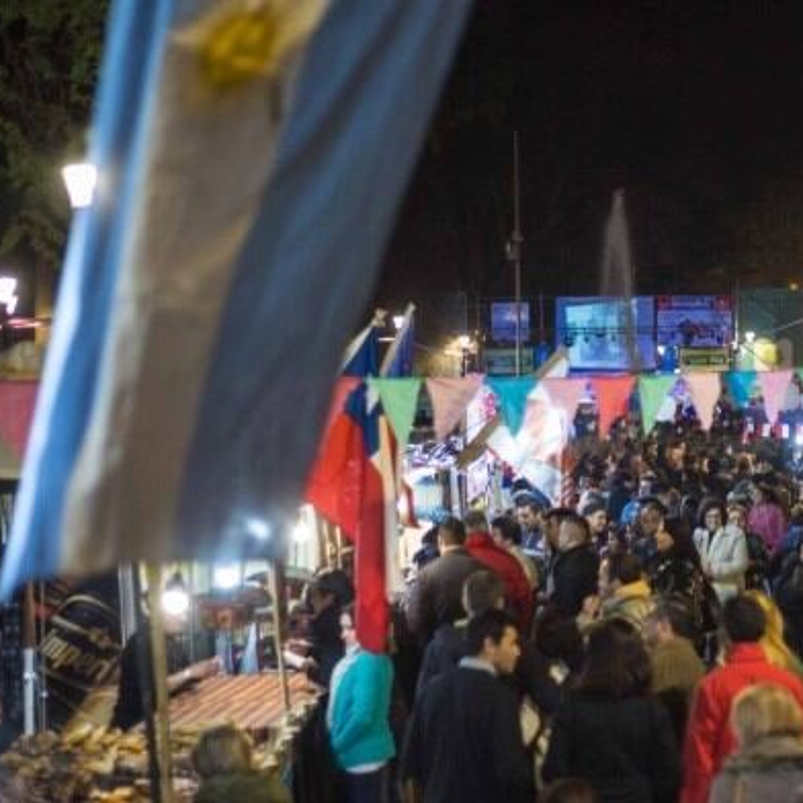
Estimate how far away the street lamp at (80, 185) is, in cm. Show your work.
Endpoints: (78, 161), (78, 209)
Physical size ≈ 37.5 cm
Size in the image = 209 - 161 = 48 px
Focal length ≈ 1660 px
Distance from the camera = focal length * physical size / size in the image = 1660 * 37.5 / 48 = 1296.9 cm
